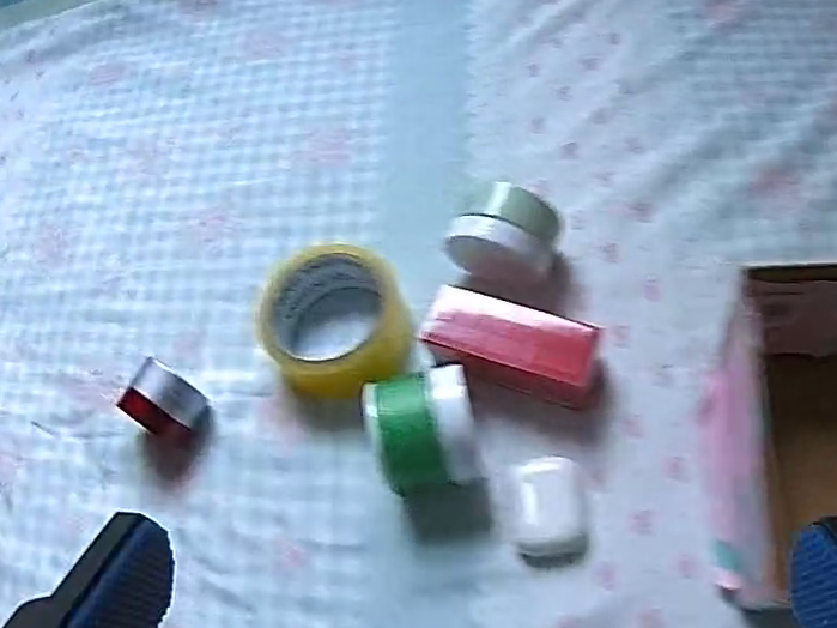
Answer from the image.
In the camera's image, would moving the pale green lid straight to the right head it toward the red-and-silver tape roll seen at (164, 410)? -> No
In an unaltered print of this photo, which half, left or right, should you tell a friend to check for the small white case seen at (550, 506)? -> Right
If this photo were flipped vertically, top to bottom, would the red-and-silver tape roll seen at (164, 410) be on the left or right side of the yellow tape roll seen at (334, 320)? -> Left
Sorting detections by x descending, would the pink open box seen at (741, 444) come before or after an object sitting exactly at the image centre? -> Before
